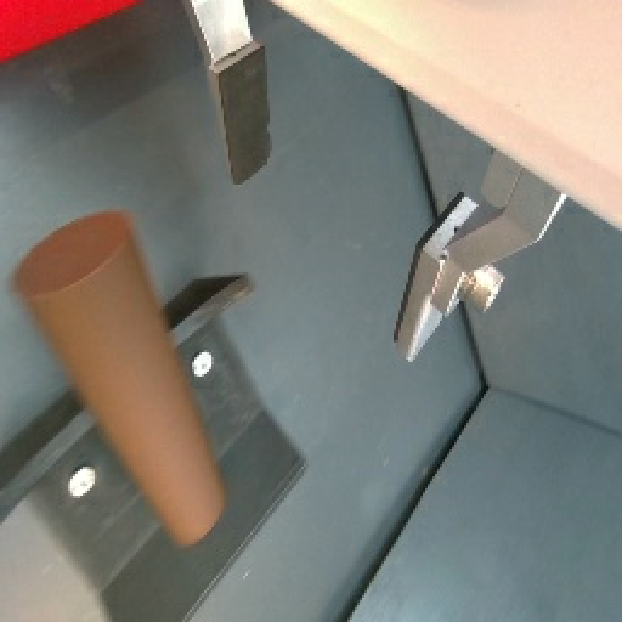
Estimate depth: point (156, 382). ~13.8 centimetres
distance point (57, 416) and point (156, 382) ~9.3 centimetres
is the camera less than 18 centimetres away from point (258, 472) No
